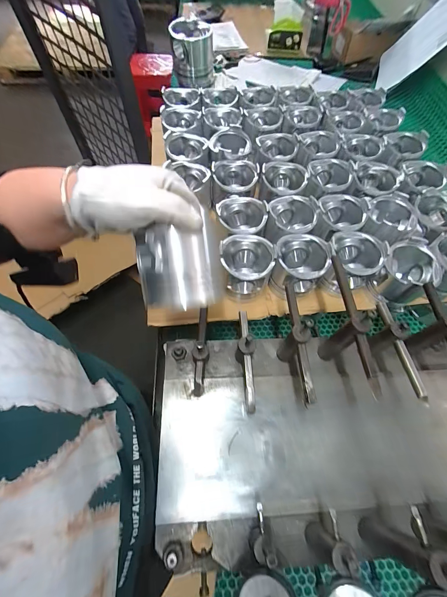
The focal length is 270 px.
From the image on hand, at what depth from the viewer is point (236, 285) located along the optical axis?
0.412 metres

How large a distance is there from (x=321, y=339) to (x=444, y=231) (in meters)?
0.274

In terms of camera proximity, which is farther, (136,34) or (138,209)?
(136,34)

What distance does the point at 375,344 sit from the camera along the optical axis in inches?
13.86

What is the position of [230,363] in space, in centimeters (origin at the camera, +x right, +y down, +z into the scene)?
(1.0, 9.2, 37.5)

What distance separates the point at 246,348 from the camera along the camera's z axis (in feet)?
1.112

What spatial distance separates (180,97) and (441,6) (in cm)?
102.2

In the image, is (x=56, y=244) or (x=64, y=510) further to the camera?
(x=56, y=244)

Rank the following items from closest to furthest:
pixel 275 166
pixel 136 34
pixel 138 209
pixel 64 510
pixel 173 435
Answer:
pixel 64 510, pixel 138 209, pixel 173 435, pixel 275 166, pixel 136 34

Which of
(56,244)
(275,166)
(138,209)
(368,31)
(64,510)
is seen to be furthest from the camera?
(368,31)

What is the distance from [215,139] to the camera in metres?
0.547

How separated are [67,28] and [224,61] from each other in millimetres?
566

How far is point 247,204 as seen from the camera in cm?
46.6

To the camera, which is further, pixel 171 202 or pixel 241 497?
pixel 241 497

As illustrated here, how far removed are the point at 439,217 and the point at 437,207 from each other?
3.0 cm

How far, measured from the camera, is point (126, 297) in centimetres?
138.4

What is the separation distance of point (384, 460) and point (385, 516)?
0.055 meters

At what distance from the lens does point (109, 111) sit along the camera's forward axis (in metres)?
1.094

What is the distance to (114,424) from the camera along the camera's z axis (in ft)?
0.797

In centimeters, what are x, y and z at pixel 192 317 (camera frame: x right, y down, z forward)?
(-5.1, 3.1, 43.2)

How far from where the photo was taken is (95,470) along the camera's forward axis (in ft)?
0.607

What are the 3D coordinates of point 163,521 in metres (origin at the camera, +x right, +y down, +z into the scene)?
(-0.063, 0.235, 0.280)

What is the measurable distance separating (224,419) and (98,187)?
0.288 metres
